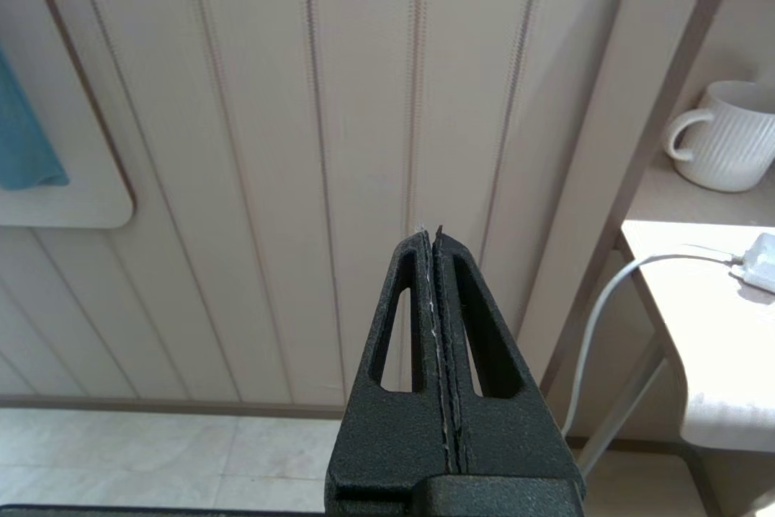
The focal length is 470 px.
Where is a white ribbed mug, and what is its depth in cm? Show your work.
Position in the image: (748, 114)
Edge pixels: (695, 183), (757, 84)
Span in the image = √((757 − 695)² + (183 − 84)²) = 117 px
Actual span ≈ 13.4 cm
Distance from the camera = focal length × actual span / span in the image = 470 × 13.4 / 117 = 53.8 cm
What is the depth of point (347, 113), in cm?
53.1
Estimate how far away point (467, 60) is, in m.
0.48
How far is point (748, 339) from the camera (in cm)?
38.5
